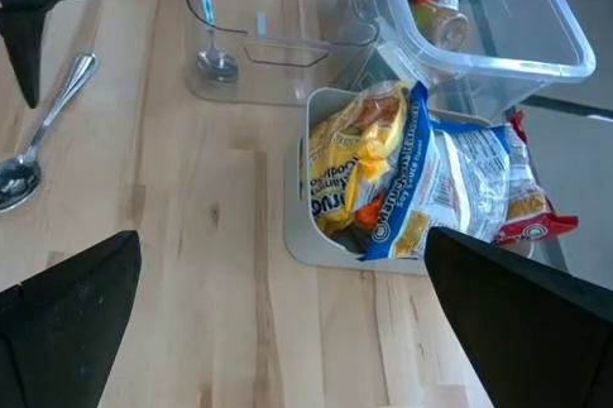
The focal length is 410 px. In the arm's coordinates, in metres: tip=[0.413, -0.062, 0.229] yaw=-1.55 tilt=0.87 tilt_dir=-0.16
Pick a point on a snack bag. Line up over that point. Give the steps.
Snack bag: pixel (355, 139)
Where the gripper would land: (203, 348)
Error right in the image ≈ 0.096 m
Error up in the image ≈ 0.139 m
Image right, in the arm's axes = (cos(yaw), sin(yaw)) = (cos(-1.55), sin(-1.55)) = (0.021, -1.000)
Image up, in the arm's axes = (-sin(yaw), cos(yaw)) = (1.000, 0.021)
Move = error right * image right + error up * image up = 0.096 * (0.021, -1.000) + 0.139 * (1.000, 0.021) = (0.141, -0.093) m
New position = tip + move = (0.413, -0.062) + (0.141, -0.093) = (0.554, -0.155) m
Distance to move = sqrt(0.141^2 + (-0.093)^2) = 0.169 m
Lined up already (within 0.02 m)? 0.169 >= 0.02, so no
